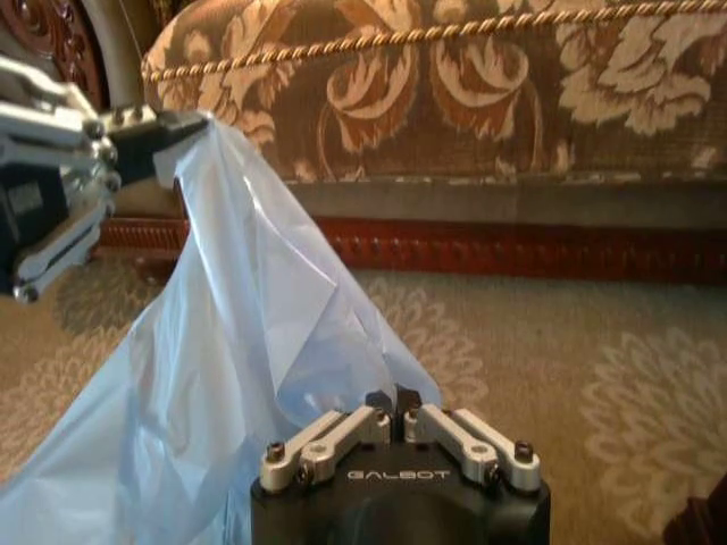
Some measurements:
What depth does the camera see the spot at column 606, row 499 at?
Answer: Roughly 20.8 in from the viewpoint.
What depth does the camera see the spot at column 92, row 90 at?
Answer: Roughly 26.0 in from the viewpoint.
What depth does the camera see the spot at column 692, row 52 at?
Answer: Roughly 18.4 in from the viewpoint.
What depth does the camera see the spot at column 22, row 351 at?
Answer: Roughly 31.0 in from the viewpoint.
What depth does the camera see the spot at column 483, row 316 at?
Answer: Roughly 30.1 in from the viewpoint.
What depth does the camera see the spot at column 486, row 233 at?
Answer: Roughly 27.4 in from the viewpoint.
